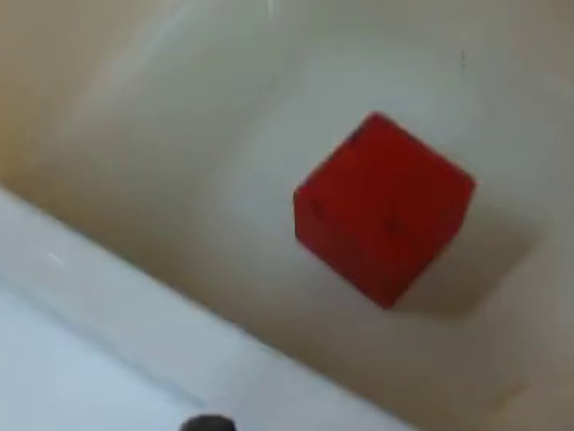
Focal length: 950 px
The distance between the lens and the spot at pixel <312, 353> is 38 cm.
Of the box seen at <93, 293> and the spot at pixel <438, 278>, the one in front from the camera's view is the box seen at <93, 293>.
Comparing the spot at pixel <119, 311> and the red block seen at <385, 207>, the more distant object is the red block seen at <385, 207>.
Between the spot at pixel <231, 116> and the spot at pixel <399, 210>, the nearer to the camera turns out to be the spot at pixel <399, 210>.
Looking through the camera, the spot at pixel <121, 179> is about 42 cm away.
